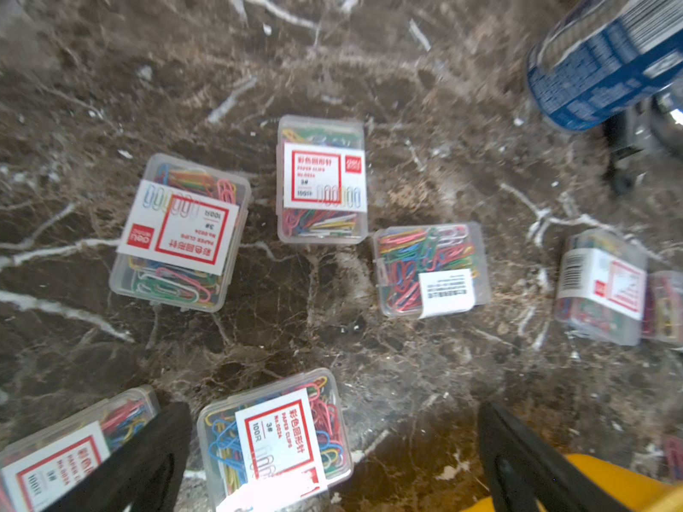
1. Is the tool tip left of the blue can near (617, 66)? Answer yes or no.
yes
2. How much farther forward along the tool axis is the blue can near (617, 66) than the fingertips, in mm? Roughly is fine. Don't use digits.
one hundred sixty-one millimetres
